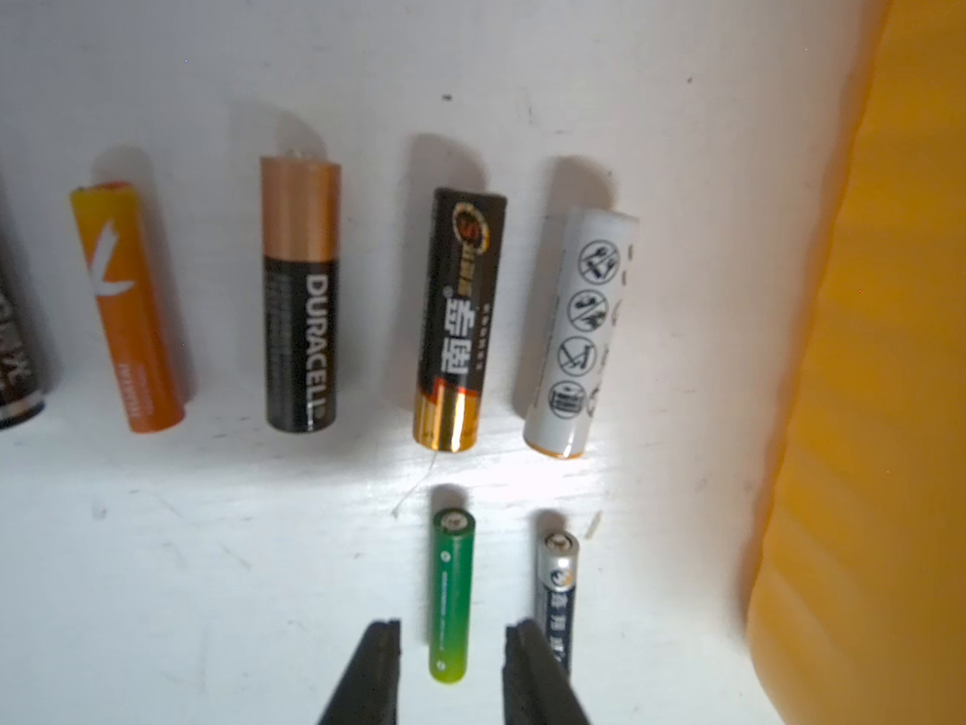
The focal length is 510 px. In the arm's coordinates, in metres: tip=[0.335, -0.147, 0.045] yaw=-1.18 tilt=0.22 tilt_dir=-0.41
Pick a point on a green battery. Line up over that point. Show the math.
Green battery: at (450, 521)
Going straight down, the gripper lands at: (441, 555)
Error right in the image ≈ 0.002 m
Error up in the image ≈ 0.006 m
Image right, in the arm's axes = (cos(yaw), sin(yaw)) = (cos(-1.18), sin(-1.18)) = (0.381, -0.925)
Image up, in the arm's axes = (-sin(yaw), cos(yaw)) = (0.925, 0.381)
Move = error right * image right + error up * image up = 0.002 * (0.381, -0.925) + 0.006 * (0.925, 0.381) = (0.006, 0.000) m
New position = tip + move = (0.335, -0.147) + (0.006, 0.000) = (0.341, -0.147) m
Distance to move = sqrt(0.006^2 + 0.000^2) = 0.006 m
Lined up to begin with (within 0.02 m)? 0.006 < 0.02, so yes
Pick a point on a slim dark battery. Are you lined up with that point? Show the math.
Slim dark battery: at (299, 181)
Going straight down, the gripper lands at: (441, 555)
Error right in the image ≈ -0.024 m
Error up in the image ≈ 0.077 m
Image right, in the arm's axes = (cos(yaw), sin(yaw)) = (cos(-1.18), sin(-1.18)) = (0.381, -0.925)
Image up, in the arm's axes = (-sin(yaw), cos(yaw)) = (0.925, 0.381)
Move = error right * image right + error up * image up = -0.024 * (0.381, -0.925) + 0.077 * (0.925, 0.381) = (0.062, 0.052) m
New position = tip + move = (0.335, -0.147) + (0.062, 0.052) = (0.397, -0.095) m
Distance to move = sqrt(0.062^2 + 0.052^2) = 0.081 m
Lined up (within 0.02 m)? 0.081 >= 0.02, so no
